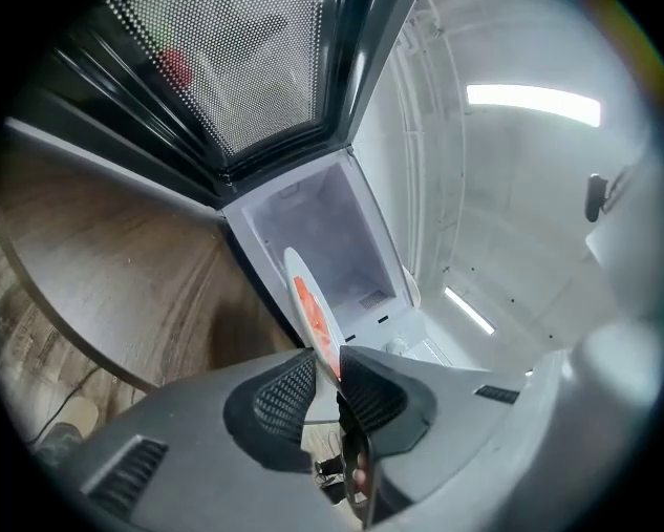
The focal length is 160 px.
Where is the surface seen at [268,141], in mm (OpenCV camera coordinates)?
(-76, -149, 151)

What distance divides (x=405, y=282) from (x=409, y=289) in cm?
1.7

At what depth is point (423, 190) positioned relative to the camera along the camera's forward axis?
2095mm

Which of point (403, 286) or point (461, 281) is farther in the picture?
point (461, 281)

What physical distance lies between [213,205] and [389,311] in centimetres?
35.6

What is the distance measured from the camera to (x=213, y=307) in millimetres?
135

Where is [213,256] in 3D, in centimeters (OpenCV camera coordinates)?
(-15.3, -1.2, 17.6)

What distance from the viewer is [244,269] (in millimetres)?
250

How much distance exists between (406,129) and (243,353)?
8.841 ft

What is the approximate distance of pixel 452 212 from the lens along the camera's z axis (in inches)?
93.32

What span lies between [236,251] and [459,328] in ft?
14.44

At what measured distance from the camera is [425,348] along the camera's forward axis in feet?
9.79

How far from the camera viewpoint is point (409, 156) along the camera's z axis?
1.89 meters

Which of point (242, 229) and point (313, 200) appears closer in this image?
point (242, 229)

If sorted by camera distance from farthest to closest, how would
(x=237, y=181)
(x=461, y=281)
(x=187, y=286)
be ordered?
(x=461, y=281) → (x=237, y=181) → (x=187, y=286)

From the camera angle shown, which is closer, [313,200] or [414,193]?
[313,200]

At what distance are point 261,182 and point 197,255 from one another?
13.1cm

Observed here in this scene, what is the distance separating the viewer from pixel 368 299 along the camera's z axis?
34.3 cm

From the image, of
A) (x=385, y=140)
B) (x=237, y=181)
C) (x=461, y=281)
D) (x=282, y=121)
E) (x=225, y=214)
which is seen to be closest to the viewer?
(x=282, y=121)

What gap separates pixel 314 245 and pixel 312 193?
0.16 metres

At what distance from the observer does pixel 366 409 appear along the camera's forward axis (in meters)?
0.07

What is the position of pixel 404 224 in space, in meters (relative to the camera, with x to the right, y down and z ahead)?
(1.483, -0.861, 3.028)

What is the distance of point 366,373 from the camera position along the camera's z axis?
2.99 inches
